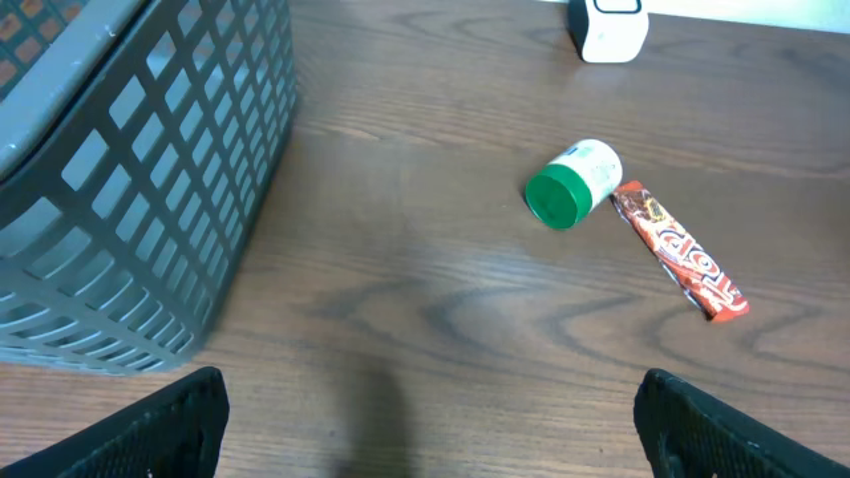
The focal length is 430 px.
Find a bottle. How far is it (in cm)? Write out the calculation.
Location: (579, 178)
Edges: (538, 215), (612, 149)
Span in the image = √((612 - 538)² + (215 - 149)²) = 99 px
Real span ≈ 10.2 cm
Depth = focal length · real span / span in the image = 430 · 10.2 / 99 = 44.3 cm
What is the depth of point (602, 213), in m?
0.486
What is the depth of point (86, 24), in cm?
16.2
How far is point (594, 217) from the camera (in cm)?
48.3
